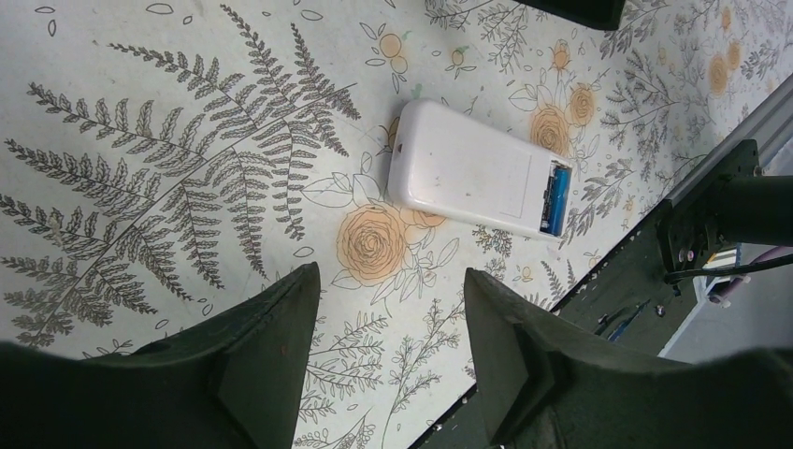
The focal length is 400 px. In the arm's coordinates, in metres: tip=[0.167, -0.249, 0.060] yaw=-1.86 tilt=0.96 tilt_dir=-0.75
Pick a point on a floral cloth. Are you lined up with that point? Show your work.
Floral cloth: at (199, 117)
Spot straight below the gripper: (336, 263)
Error right in the image ≈ -0.058 m
Error up in the image ≈ 0.062 m
Image right, in the arm's axes = (cos(yaw), sin(yaw)) = (cos(-1.86), sin(-1.86)) = (-0.285, -0.958)
Image up, in the arm's axes = (-sin(yaw), cos(yaw)) = (0.958, -0.285)
Move = error right × image right + error up × image up = -0.058 × (-0.285, -0.958) + 0.062 × (0.958, -0.285) = (0.076, 0.038) m
Target = tip + move = (0.167, -0.249) + (0.076, 0.038) = (0.243, -0.211) m
Distance to move = √(0.076² + 0.038²) = 0.085 m
Lined up (within 0.02 m)? 0.085 ≥ 0.02, so no
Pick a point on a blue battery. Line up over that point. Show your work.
Blue battery: at (563, 172)
Spot straight below the gripper: (336, 263)
Error right in the image ≈ 0.150 m
Error up in the image ≈ 0.049 m
Image right, in the arm's axes = (cos(yaw), sin(yaw)) = (cos(-1.86), sin(-1.86)) = (-0.285, -0.958)
Image up, in the arm's axes = (-sin(yaw), cos(yaw)) = (0.958, -0.285)
Move = error right × image right + error up × image up = 0.150 × (-0.285, -0.958) + 0.049 × (0.958, -0.285) = (0.004, -0.158) m
Target = tip + move = (0.167, -0.249) + (0.004, -0.158) = (0.171, -0.407) m
Distance to move = √(0.004² + (-0.158)²) = 0.158 m
Lined up before the move (within 0.02 m)? 0.158 ≥ 0.02, so no
